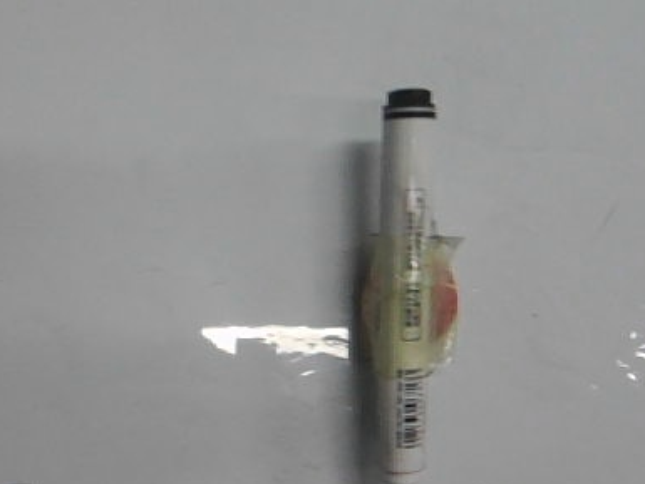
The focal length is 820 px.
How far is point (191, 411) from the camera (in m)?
0.257
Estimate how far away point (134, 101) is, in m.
0.251
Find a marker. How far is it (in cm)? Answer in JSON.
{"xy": [412, 297], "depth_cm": 23.9}
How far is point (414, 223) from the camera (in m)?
0.236
